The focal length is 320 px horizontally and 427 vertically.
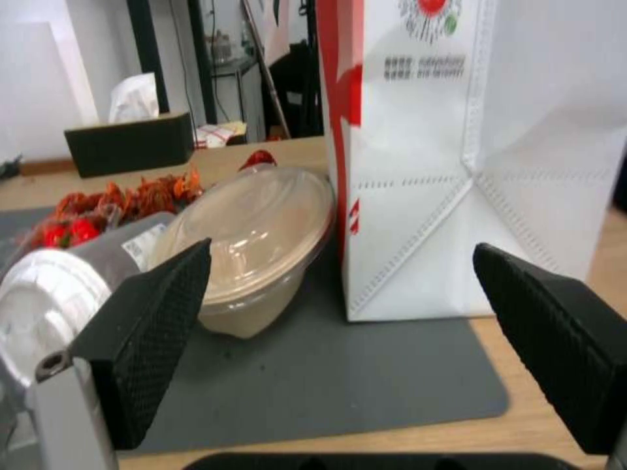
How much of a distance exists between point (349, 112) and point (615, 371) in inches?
7.12

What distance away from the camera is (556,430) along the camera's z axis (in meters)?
0.197

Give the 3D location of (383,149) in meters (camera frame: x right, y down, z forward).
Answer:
(0.051, -0.047, 0.228)

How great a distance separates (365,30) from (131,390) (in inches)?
7.73

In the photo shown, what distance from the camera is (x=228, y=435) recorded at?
21.5 centimetres

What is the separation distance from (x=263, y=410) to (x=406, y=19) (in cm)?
22.1

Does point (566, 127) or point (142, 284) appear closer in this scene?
point (142, 284)

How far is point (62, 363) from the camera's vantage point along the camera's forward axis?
0.069 metres

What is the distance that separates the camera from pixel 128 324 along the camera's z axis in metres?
0.077

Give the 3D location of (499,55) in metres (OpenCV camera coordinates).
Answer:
(0.124, -0.090, 0.208)

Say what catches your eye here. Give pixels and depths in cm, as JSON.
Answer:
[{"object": "lidded beige bowl", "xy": [255, 244], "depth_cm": 25.5}, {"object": "takeout bag", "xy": [471, 157], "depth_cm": 23.0}]

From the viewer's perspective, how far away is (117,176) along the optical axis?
0.671m

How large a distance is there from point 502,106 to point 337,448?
0.206m

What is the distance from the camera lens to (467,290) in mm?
267

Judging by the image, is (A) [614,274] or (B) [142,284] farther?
(A) [614,274]

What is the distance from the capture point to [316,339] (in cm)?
27.2

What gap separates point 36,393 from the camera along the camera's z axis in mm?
65

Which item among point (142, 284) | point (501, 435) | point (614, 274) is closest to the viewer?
point (142, 284)
